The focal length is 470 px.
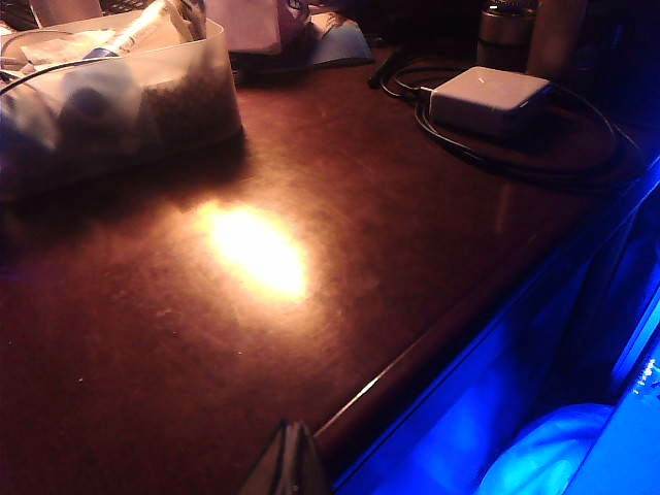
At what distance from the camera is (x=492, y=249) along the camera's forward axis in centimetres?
28.6

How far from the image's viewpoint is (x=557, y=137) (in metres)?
0.39

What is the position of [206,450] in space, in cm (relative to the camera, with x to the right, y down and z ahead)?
(-5.3, 8.4, 19.4)

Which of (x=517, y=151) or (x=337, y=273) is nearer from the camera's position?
(x=337, y=273)

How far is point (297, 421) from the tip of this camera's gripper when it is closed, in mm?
112

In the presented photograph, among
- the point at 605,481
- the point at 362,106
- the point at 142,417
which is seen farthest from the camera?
the point at 362,106

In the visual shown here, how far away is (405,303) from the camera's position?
0.25m

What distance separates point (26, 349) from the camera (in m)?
0.24

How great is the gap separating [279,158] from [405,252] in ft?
0.51

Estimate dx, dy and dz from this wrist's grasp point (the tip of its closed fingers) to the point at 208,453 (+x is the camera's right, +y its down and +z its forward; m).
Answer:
(-0.043, 0.048, 0.097)

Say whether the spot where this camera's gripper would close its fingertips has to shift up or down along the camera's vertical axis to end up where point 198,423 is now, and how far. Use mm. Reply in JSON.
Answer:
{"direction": "down", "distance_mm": 40}

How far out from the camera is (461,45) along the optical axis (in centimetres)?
58.1

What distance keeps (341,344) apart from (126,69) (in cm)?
27.1

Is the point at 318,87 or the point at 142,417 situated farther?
the point at 318,87

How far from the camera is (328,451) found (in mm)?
193

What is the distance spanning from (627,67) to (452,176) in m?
0.23

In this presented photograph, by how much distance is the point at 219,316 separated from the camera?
0.25 meters

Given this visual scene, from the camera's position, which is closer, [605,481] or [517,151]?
[605,481]

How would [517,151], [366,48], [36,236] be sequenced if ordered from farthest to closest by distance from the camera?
[366,48], [517,151], [36,236]

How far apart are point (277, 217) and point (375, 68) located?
0.31 meters

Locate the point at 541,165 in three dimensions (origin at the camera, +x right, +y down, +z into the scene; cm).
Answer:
(15.7, -6.1, 36.0)

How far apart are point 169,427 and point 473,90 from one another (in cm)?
35.3

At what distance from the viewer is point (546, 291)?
0.980ft

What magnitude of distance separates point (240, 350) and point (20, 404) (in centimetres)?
10.2

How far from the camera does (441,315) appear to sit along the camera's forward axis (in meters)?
0.25

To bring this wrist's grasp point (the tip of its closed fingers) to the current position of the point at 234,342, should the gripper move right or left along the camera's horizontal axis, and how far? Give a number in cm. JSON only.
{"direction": "left", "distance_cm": 4.2}

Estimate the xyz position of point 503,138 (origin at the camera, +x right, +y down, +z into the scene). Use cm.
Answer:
(13.9, -8.9, 39.0)
